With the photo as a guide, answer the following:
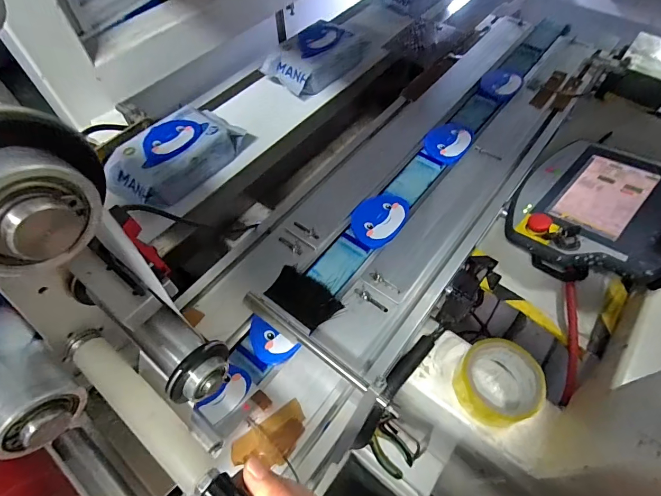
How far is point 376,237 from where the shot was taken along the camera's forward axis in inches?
20.29

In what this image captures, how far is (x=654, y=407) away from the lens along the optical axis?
31.5cm

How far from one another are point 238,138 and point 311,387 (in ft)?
1.450

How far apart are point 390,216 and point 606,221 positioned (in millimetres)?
278

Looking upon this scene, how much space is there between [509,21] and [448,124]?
371mm

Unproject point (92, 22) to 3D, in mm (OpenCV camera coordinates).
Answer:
(-493, -467, 784)

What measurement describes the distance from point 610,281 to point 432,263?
0.252 meters

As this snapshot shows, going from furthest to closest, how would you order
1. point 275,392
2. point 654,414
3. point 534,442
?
point 534,442 > point 275,392 > point 654,414

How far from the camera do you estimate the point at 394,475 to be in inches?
26.72

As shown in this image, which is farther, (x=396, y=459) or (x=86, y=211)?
(x=396, y=459)

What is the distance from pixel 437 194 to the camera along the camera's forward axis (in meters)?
0.560

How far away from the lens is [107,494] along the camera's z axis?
29.6cm

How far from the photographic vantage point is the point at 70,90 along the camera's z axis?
0.738m

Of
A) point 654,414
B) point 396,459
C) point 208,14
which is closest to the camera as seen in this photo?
point 654,414

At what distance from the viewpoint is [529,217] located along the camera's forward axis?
51.2 cm

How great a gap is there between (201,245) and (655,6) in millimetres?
1398

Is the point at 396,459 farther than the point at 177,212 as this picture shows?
Yes

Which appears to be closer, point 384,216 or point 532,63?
point 384,216

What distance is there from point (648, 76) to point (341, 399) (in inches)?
31.11

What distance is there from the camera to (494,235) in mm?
551

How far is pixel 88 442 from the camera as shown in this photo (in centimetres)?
33.2

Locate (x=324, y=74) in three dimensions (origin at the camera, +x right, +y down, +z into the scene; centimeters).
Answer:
(-1.1, -34.3, 74.7)

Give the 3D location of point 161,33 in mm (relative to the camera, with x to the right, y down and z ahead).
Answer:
(-374, -473, 835)
